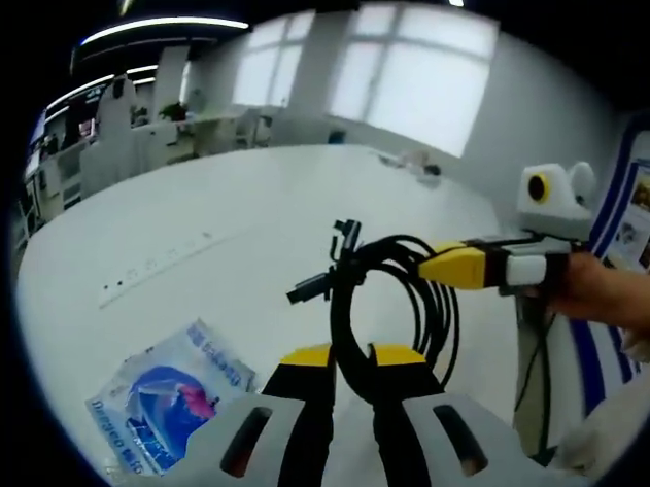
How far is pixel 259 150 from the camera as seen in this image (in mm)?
966

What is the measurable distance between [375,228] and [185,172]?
66.9 cm

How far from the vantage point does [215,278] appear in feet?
1.00

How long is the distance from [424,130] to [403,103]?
372 millimetres

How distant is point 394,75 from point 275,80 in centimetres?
182.9

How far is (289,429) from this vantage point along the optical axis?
0.149 feet

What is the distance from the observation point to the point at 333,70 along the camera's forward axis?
2.08 metres

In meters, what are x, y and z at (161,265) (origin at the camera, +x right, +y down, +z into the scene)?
(-0.282, 0.033, 0.296)

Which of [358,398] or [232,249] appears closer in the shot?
[358,398]

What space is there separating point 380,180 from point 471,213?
1.517 ft

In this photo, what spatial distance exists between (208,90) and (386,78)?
416.0 centimetres

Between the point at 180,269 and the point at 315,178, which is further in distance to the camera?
the point at 315,178

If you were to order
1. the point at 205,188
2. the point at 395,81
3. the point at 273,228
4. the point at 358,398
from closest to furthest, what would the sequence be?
the point at 358,398 < the point at 273,228 < the point at 205,188 < the point at 395,81

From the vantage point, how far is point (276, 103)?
272.8cm

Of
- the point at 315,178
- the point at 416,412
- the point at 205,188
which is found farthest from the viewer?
the point at 315,178

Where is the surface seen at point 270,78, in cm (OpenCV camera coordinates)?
(-91.9, -254.3, 261.6)

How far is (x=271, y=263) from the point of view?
35.8 centimetres

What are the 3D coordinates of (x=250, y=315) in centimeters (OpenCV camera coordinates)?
(-10.0, 9.4, 26.8)

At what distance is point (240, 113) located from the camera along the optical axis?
100.33 inches

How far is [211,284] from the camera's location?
0.29m

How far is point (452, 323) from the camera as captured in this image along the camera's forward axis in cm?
30.7

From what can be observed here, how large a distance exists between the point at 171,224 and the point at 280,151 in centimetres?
74.4

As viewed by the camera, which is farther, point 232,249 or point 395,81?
point 395,81
